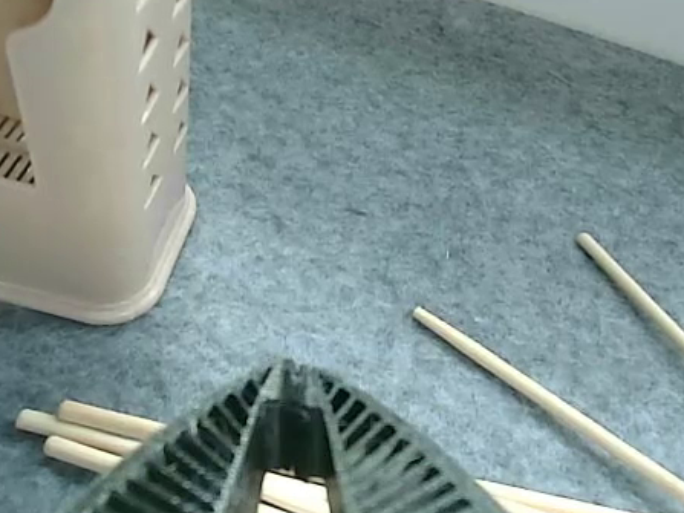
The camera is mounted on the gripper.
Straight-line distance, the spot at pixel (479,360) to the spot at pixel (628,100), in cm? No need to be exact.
21 cm.

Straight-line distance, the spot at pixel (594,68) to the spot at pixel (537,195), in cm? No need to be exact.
13 cm.

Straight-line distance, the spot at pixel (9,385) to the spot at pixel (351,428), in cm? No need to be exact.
14 cm.

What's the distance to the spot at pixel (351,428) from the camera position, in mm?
108 mm.

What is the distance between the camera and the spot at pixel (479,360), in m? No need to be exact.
0.24 m.

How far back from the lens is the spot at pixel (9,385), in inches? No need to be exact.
8 in.

